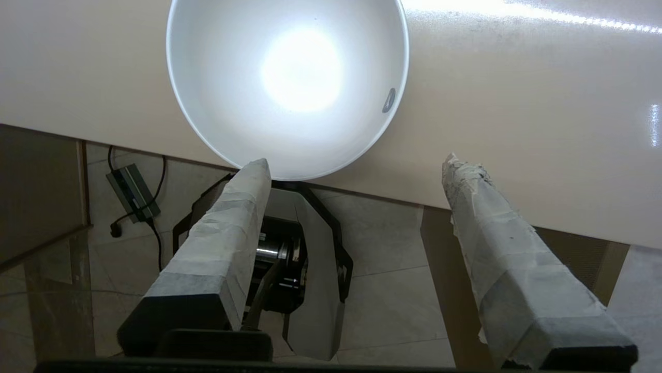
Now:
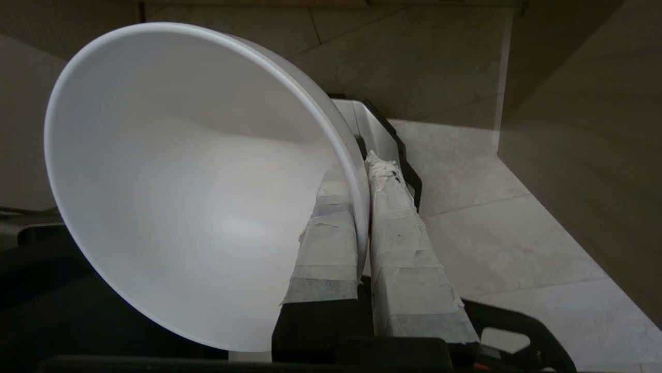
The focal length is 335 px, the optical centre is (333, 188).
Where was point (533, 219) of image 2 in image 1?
hidden
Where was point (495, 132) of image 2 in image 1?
[420, 210]
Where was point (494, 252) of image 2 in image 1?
[416, 308]
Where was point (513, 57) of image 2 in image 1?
hidden
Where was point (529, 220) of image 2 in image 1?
hidden
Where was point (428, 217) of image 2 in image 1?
[360, 277]
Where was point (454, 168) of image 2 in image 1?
[384, 237]
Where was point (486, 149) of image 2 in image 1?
[412, 223]
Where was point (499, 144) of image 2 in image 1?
[422, 221]
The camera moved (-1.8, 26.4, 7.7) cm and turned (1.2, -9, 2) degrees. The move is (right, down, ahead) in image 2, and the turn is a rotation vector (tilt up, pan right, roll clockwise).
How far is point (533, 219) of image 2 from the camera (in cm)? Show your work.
Same point in image 1: hidden, so can't triangulate
Depth ≈ 108.9 cm
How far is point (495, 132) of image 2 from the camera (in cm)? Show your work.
Same point in image 1: (420, 210)
Lens distortion: small
With the camera's turn undone = (420, 210) rotated by (-1.2, 9, -2) degrees = (480, 214)
Shift in y = 214 − 132 = 82 px
Pixels from centre = 214 − 188 = 26 px
Depth = (focal length × move down − pixels from centre × move ahead) ÷ shift = (335 × 26.4 − 26 × 7.7) ÷ 82 = (8844 − 200.2) ÷ 82 = 8643.8 ÷ 82 = 105.4 cm
